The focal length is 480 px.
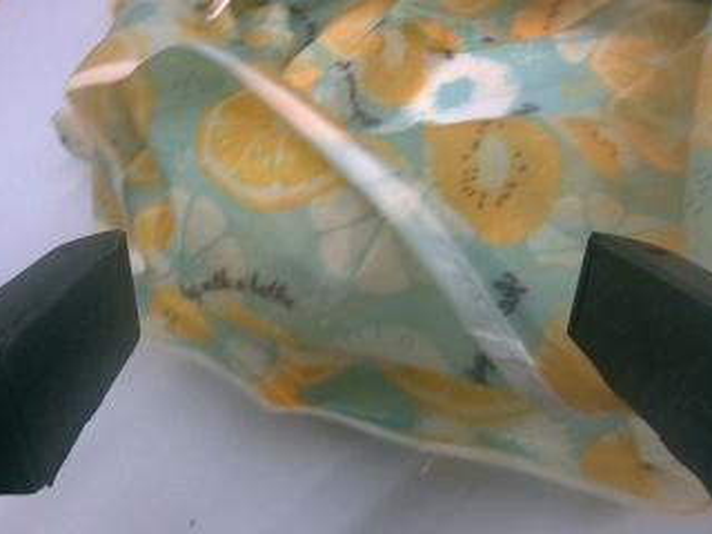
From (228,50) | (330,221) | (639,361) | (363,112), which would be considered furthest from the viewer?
(363,112)

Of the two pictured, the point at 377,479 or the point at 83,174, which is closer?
the point at 377,479

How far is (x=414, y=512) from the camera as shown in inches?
5.33

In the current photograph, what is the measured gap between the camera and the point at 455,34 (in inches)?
8.53

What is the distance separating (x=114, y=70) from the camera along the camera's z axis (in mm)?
137

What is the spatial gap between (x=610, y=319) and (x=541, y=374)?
24 millimetres

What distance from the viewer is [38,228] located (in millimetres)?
206

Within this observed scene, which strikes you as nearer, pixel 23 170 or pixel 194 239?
pixel 194 239

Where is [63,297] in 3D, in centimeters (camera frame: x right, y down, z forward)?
(-4.4, 0.4, 6.9)

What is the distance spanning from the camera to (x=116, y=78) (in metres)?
0.137

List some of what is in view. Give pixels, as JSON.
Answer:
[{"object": "crumpled fruit-print cloth", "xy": [426, 190]}]

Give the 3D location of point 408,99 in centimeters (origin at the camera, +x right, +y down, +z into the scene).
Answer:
(2.2, -7.1, 20.6)

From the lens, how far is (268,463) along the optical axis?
0.146 meters

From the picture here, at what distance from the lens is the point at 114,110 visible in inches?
5.61

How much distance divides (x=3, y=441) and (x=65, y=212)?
0.582 ft

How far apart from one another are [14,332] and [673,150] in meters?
0.197

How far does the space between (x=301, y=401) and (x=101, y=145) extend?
0.337ft

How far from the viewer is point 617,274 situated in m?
0.086
